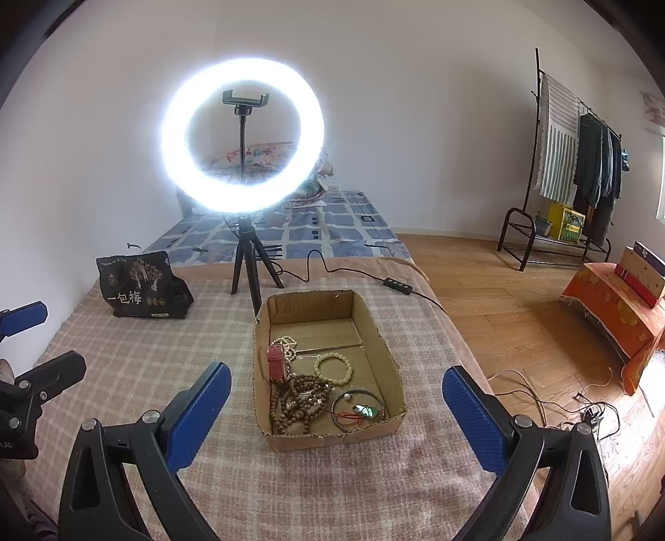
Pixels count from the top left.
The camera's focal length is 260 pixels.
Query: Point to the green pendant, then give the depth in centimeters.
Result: (x=360, y=409), 31.0 centimetres
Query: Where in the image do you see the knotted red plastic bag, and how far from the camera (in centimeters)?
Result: I can't answer that: there isn't a knotted red plastic bag in the photo.
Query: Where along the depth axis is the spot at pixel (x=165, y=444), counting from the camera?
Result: Roughly 5.4 centimetres.
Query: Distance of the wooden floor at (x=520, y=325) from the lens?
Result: 96.7 centimetres or so.
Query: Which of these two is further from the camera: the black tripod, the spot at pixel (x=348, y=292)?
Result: The spot at pixel (x=348, y=292) is deeper.
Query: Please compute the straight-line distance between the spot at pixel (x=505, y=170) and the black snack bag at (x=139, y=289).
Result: 231.4 centimetres
